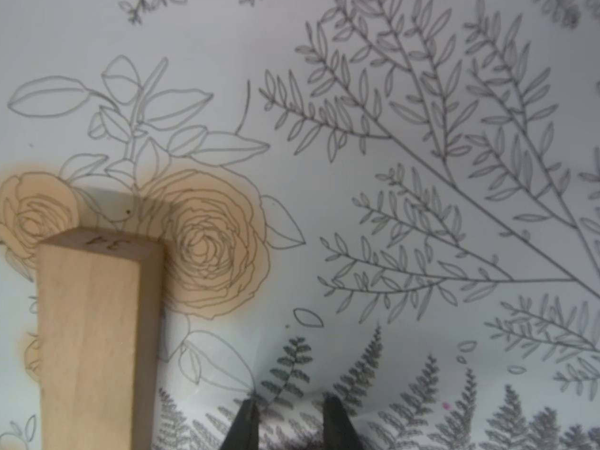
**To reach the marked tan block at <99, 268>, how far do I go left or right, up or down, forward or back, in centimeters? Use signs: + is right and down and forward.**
(-4.4, -4.8, -0.1)

